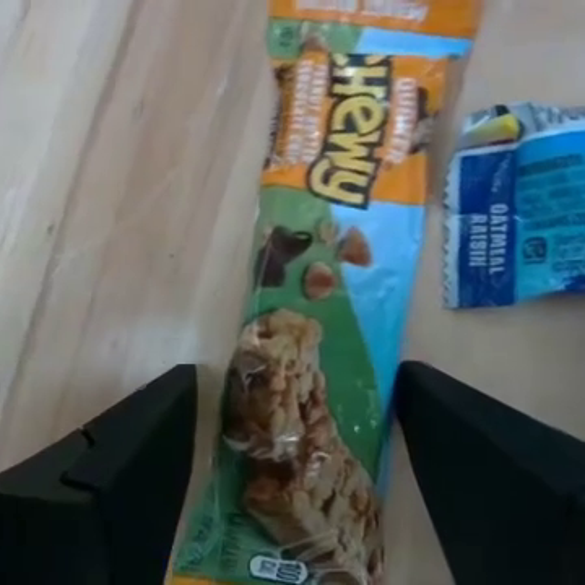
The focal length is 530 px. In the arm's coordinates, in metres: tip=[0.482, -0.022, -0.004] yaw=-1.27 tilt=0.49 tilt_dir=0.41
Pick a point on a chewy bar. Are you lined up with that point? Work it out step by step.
Chewy bar: pixel (324, 325)
Where the gripper would land: (302, 389)
Gap right in the image ≈ 0.004 m
Gap up in the image ≈ 0.013 m
Image right, in the arm's axes = (cos(yaw), sin(yaw)) = (cos(-1.27), sin(-1.27)) = (0.296, -0.955)
Image up, in the arm's axes = (-sin(yaw), cos(yaw)) = (0.955, 0.296)
Move = gap right · image right + gap up · image up = 0.004 · (0.296, -0.955) + 0.013 · (0.955, 0.296) = (0.014, 0.000) m
Target = tip + move = (0.482, -0.022) + (0.014, 0.000) = (0.496, -0.022) m
Distance to move = √(0.014² + 0.000²) = 0.014 m
Lined up (within 0.02 m)? 0.014 < 0.02, so yes
